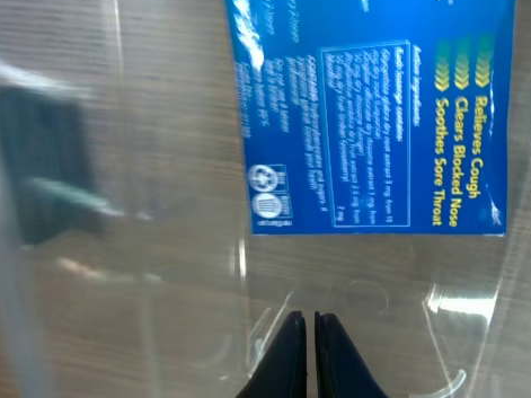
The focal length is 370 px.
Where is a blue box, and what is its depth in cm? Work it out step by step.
Position in the image: (373, 69)
Opposite edges: (240, 113), (506, 113)
Size in pixels = 506 - 240 = 266 px
Real size ≈ 7.5 cm
Depth = focal length × real size / size in pixels = 370 × 7.5 / 266 = 10.4 cm
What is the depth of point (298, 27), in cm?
9.8
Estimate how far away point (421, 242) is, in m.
0.15
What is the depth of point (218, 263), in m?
0.17
